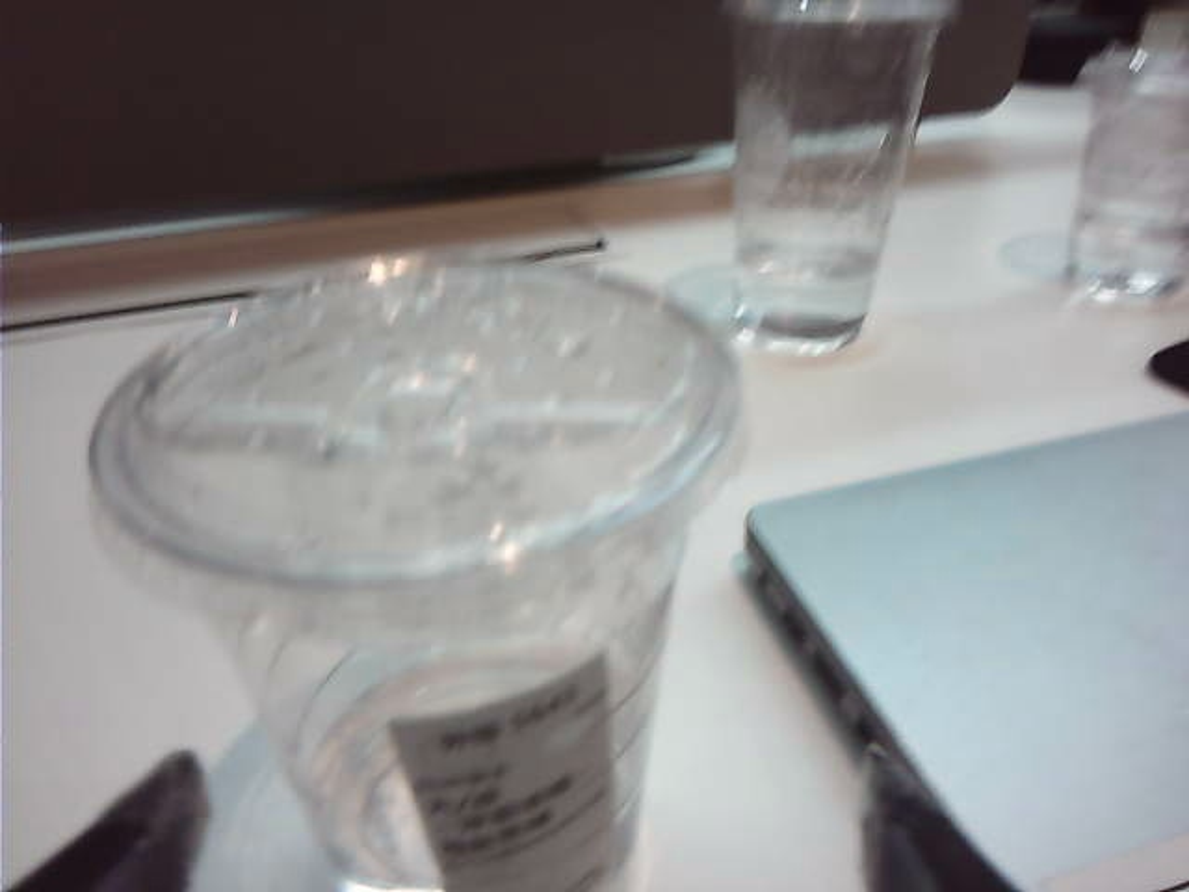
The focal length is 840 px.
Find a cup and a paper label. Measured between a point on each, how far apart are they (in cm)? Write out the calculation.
Cup: pixel (831, 73), depth ≈ 34.0 cm
Paper label: pixel (509, 775), depth ≈ 12.6 cm
Offset across the image ≈ 22.5 cm
Depth offset = 34.0 − 12.6 = 21.4 cm
Total distance = √(offset across the image² + depth offset²) = √(22.5² + 21.4²) = 31.1 cm
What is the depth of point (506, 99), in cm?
60.7
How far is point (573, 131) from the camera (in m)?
0.636
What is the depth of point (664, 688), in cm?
24.0
